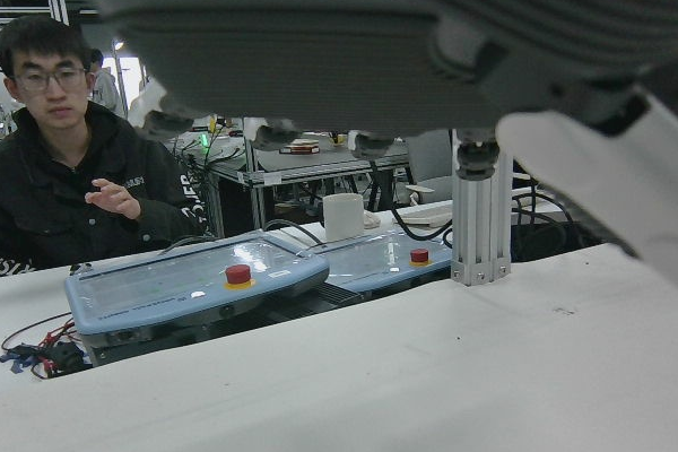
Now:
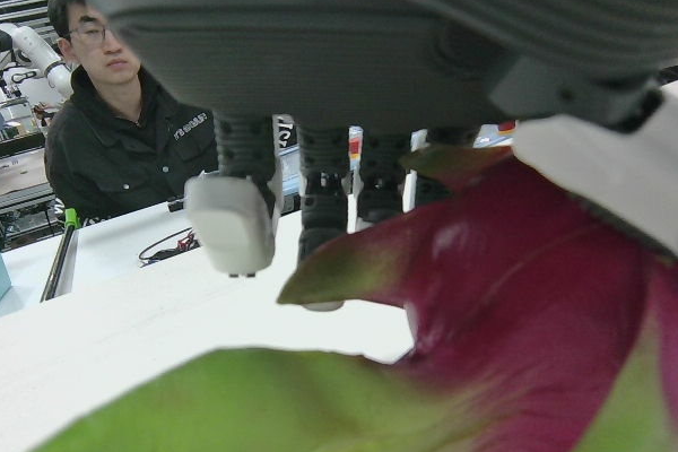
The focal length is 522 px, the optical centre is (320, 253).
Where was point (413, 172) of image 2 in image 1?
out of view
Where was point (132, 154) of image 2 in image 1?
[61, 199]
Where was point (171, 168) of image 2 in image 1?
[97, 222]
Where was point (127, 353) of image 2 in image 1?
out of view
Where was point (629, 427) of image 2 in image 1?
out of view
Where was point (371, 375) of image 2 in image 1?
out of view
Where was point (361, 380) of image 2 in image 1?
out of view
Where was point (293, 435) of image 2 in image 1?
out of view
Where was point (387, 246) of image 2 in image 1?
out of view
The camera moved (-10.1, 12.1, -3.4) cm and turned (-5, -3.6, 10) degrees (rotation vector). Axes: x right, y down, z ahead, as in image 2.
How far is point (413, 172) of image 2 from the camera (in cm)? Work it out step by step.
Same point in image 1: out of view, so can't triangulate
Estimated depth ≈ 13.6 cm
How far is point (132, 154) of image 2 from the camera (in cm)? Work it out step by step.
Same point in image 1: (61, 199)
Lens distortion: small
Corrected for the turn = (61, 199) rotated by (5, 3.6, -10) degrees = (89, 197)
Parallax in x = 89 - 132 = -43 px
Pixels from centre = 89 - 320 = -231 px
Depth = (focal length · move right - pixels from centre · move ahead) / parallax = (522 · (-10.1) - (-231) · (-3.4)) / (-43) = (-5272.2 - 785.4) / (-43) = -6057.6 / (-43) = 140.9 cm
